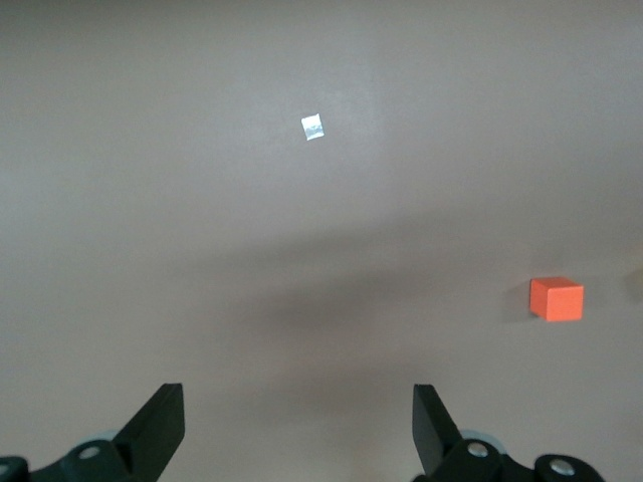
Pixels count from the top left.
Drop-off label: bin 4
[request] dist the point at column 428, row 308 to the orange-red cube seen at column 558, row 298? (Unit: cm) Leave out the unit.
[reply] 17.6
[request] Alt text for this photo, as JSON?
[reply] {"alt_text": "Two black gripper fingers above a plain grey surface with a small orange-red item and a small pale square on it"}
[request] How far is the point at column 47, row 348 from me, looking through this camera? (Unit: cm) Leave out the unit.
[reply] 58.9
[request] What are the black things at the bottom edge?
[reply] Gripper fingers
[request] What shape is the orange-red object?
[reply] It is shaped like a cube.
[request] What's the camera's distance to the orange-red cube seen at column 558, row 298? (Unit: cm) Leave out the unit.
[reply] 53.7
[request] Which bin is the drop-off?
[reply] The drop-off is bin 4.
